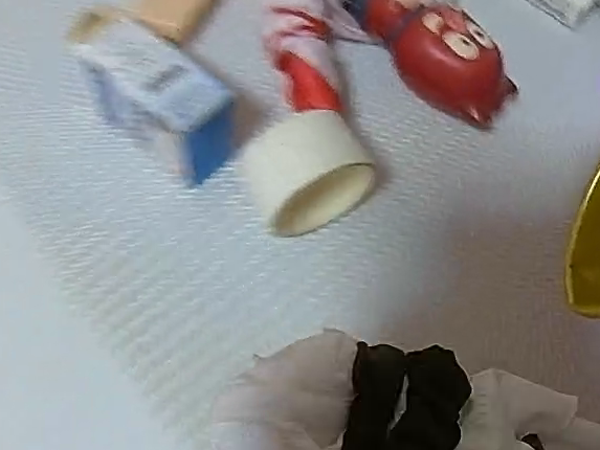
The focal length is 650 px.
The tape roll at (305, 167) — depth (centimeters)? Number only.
20.2
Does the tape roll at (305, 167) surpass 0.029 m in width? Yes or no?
Yes.
